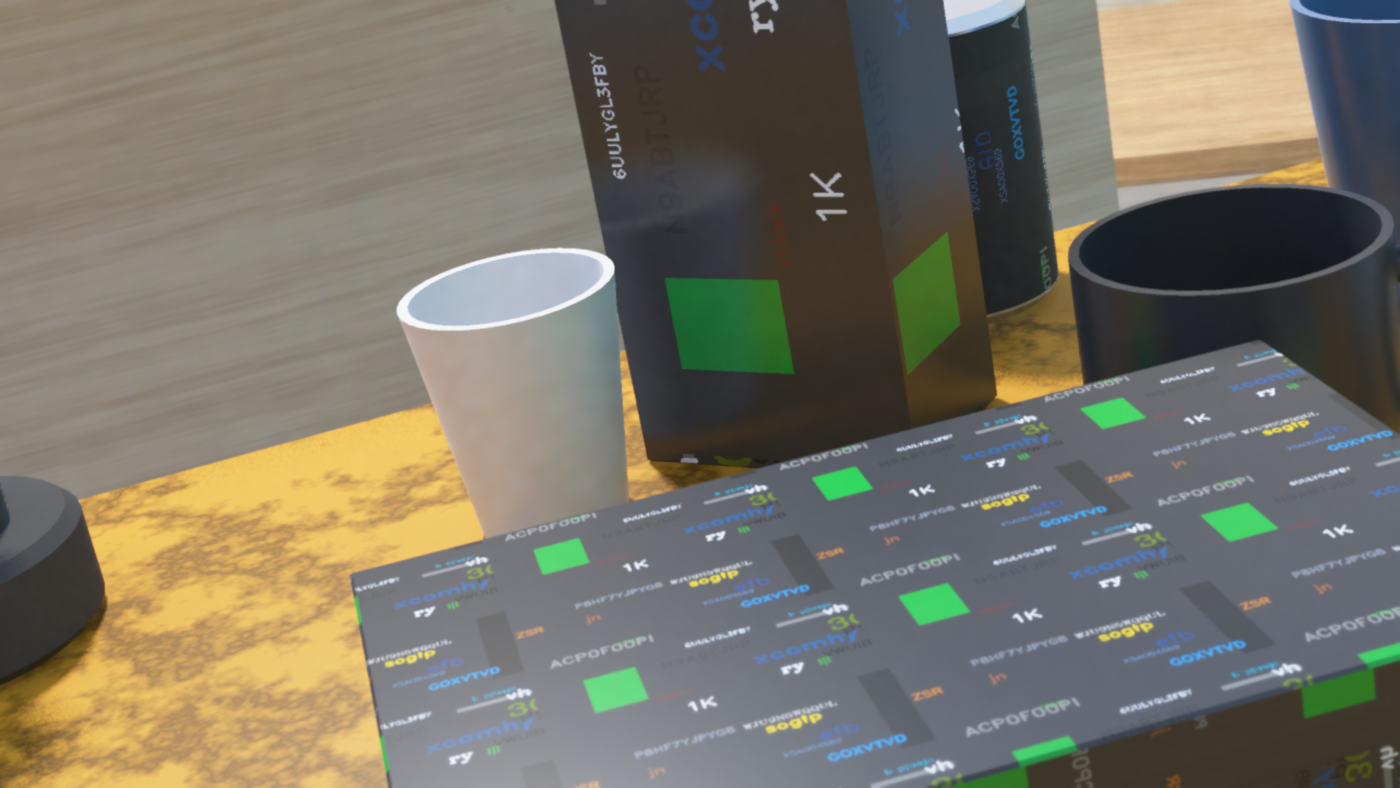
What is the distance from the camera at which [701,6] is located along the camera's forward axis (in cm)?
63.9

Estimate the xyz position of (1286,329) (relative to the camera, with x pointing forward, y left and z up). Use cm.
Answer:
(56.3, -14.9, 1.6)

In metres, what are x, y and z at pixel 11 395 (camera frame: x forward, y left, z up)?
(1.037, 0.323, -0.001)

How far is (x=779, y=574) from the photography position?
47.6cm

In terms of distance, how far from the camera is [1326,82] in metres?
0.683

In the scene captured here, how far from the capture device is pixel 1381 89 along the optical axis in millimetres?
666

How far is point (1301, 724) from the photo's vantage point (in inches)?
15.83

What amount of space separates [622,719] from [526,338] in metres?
0.224

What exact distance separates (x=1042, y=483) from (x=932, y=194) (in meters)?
0.193

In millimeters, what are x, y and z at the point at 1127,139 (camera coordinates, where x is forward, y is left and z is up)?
(1572, -304, 181)

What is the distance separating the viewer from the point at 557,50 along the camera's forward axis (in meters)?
1.062

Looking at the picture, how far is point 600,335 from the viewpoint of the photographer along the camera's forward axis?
2.141 ft

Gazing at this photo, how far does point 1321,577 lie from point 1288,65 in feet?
4.306

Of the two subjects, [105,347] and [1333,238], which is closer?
[1333,238]

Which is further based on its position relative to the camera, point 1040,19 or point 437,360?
point 1040,19

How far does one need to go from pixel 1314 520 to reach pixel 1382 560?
2.3 cm

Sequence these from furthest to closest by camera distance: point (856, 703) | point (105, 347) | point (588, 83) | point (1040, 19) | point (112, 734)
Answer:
point (1040, 19), point (105, 347), point (588, 83), point (112, 734), point (856, 703)

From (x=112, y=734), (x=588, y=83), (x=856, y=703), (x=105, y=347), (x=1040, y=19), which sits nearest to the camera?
(x=856, y=703)

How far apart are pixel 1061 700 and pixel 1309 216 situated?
264 mm

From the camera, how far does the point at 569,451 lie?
657 mm

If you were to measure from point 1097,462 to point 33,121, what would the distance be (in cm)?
65.2

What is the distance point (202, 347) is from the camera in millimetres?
1057
